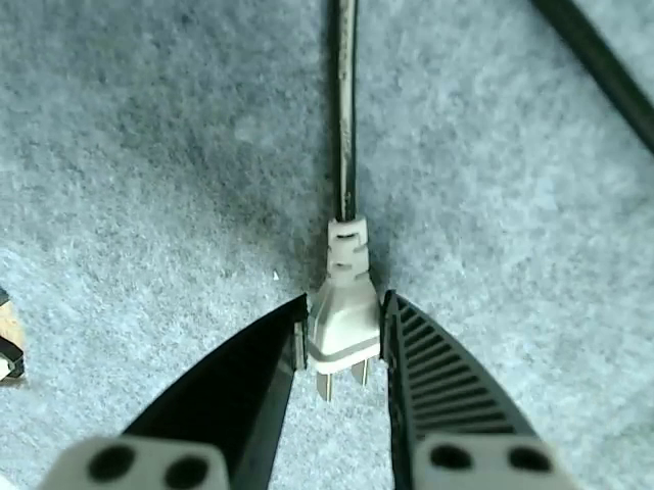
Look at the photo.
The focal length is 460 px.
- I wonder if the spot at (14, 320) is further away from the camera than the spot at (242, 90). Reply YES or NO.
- YES
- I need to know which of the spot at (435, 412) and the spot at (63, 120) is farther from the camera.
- The spot at (63, 120)
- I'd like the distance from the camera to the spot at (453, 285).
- 11.8 cm
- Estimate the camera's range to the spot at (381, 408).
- 15.0 cm
